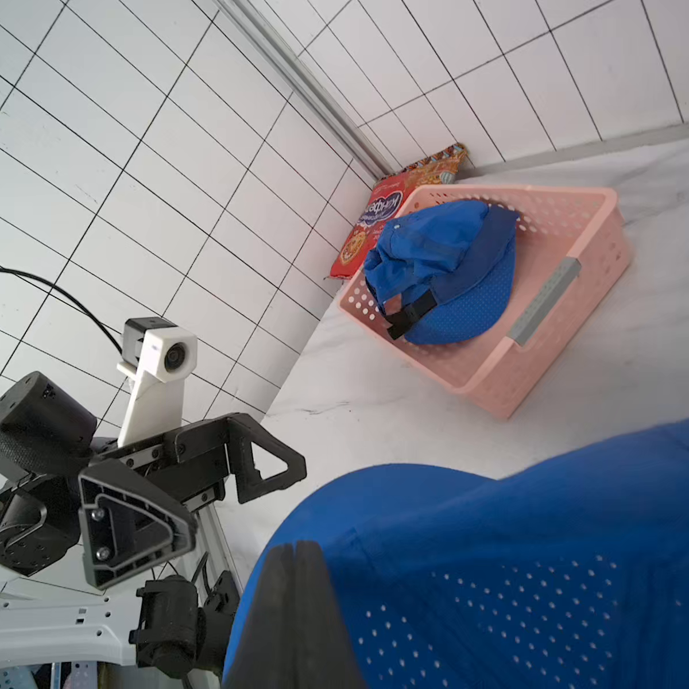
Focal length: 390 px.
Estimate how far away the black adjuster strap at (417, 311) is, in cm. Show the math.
Real size ~ 6.7 cm
Endpoints: (391, 324), (437, 302)
Apparent size = sqrt((437 - 391)**2 + (324 - 302)**2) = 51 px
Depth = focal length * real size / apparent size = 390 * 6.7 / 51 = 51.2 cm
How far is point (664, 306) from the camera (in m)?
0.331
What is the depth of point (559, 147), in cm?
52.6
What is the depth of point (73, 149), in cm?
60.5
